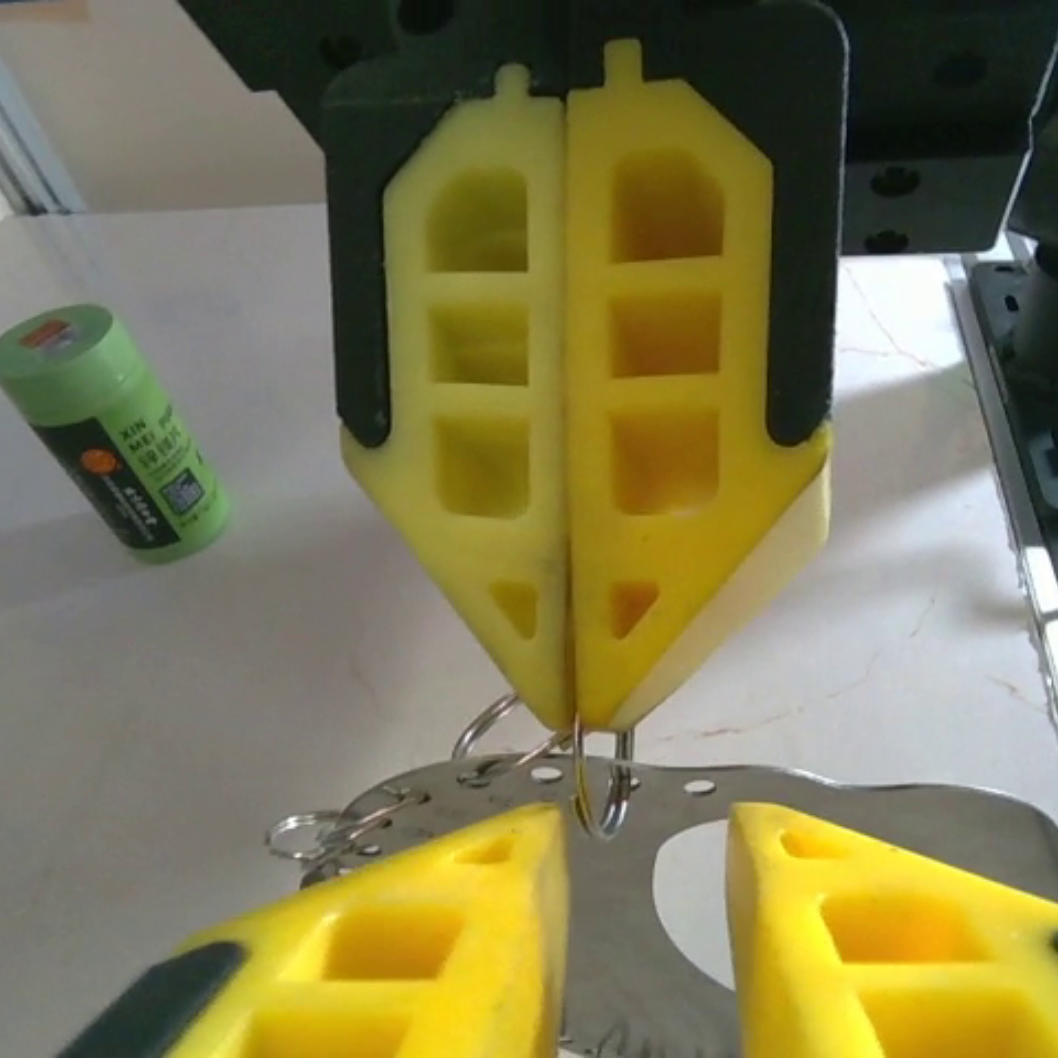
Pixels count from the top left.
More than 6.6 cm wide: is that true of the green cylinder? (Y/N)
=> N
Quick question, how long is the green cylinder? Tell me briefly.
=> I'd say 11.5 cm.
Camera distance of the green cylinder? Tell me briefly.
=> Close to 34.4 cm.
